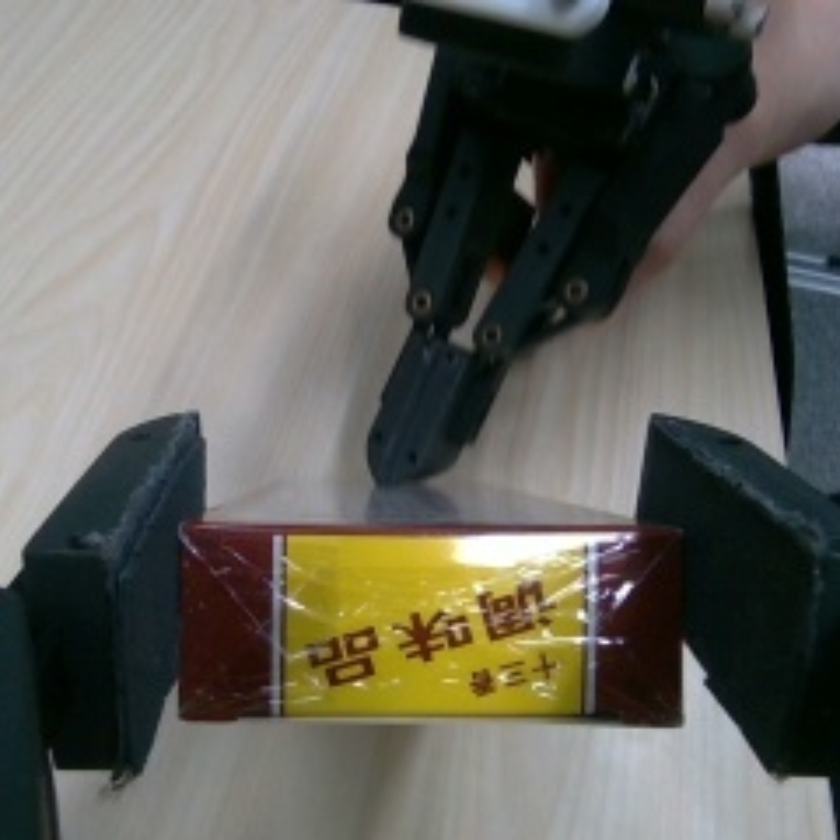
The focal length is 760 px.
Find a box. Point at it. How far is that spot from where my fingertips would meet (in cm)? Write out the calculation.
Where the fingertips would meet: at (426, 463), depth ≈ 11.2 cm
Box: at (397, 603), depth ≈ 7.5 cm
Forward = object depth − fingertip depth = 7.5 − 11.2 = -3.7 cm
Right of the fingertips ≈ -0.6 cm
Down from the fingertips ≈ 1.2 cm
Distance = √(forward² + right² + down²) = √((-3.7)² + (-0.6)² + 1.2²) = 3.9 cm
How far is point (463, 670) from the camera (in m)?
0.07
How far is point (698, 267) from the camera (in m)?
0.29
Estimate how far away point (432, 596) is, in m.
0.07
